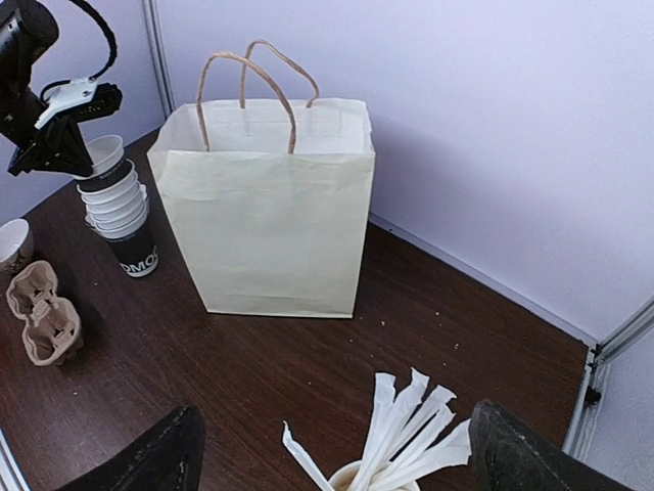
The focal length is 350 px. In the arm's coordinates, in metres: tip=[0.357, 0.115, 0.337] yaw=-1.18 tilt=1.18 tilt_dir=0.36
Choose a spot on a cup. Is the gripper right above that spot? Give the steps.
Cup: at (341, 480)
Going straight down, the gripper lands at: (322, 478)
Error right in the picture ~ 0.019 m
Error up in the picture ~ 0.003 m
Picture right, in the arm's axes = (cos(yaw), sin(yaw)) = (cos(-1.18), sin(-1.18)) = (0.381, -0.925)
Picture up, in the arm's axes = (-sin(yaw), cos(yaw)) = (0.925, 0.381)
Move = error right * picture right + error up * picture up = 0.019 * (0.381, -0.925) + 0.003 * (0.925, 0.381) = (0.010, -0.016) m
Target = tip + move = (0.357, 0.115) + (0.010, -0.016) = (0.367, 0.099) m
Distance to move = sqrt(0.010**2 + (-0.016)**2) = 0.019 m
Lined up (within 0.02 m)? 0.019 < 0.02, so yes
